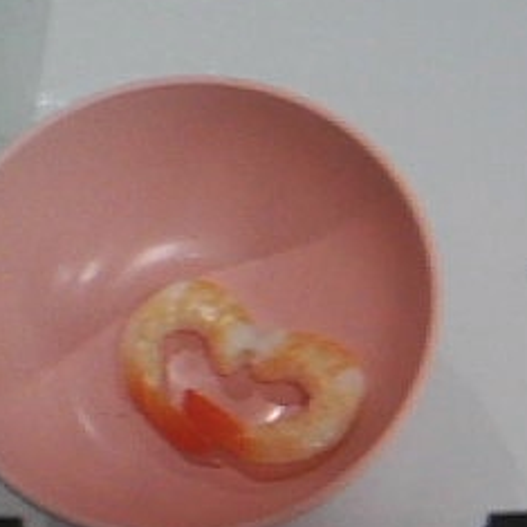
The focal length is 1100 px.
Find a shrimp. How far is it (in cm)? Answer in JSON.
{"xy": [315, 364], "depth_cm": 31.9}
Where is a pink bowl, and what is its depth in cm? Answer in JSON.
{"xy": [164, 180], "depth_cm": 33.3}
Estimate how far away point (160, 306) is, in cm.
33.6
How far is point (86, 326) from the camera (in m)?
0.336
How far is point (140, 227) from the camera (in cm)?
33.9
